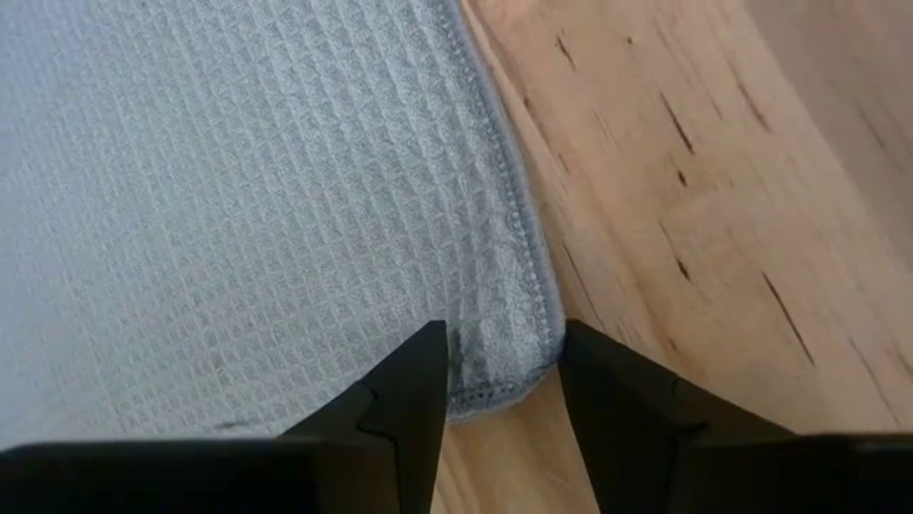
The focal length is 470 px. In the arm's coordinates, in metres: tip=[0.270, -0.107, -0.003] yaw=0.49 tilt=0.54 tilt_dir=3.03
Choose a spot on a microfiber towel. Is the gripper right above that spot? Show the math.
Microfiber towel: pixel (267, 206)
Going straight down, the gripper lands at: (517, 339)
Error right in the picture ~ -0.080 m
Error up in the picture ~ 0.033 m
Picture right, in the arm's axes = (cos(yaw), sin(yaw)) = (cos(0.49), sin(0.49)) = (0.882, 0.471)
Picture up, in the arm's axes = (-sin(yaw), cos(yaw)) = (-0.471, 0.882)
Move = error right * picture right + error up * picture up = -0.080 * (0.882, 0.471) + 0.033 * (-0.471, 0.882) = (-0.086, -0.009) m
Goal = tip + move = (0.270, -0.107) + (-0.086, -0.009) = (0.184, -0.116) m
Distance to move = sqrt((-0.086)**2 + (-0.009)**2) = 0.086 m
Lined up (within 0.02 m)? 0.086 >= 0.02, so no
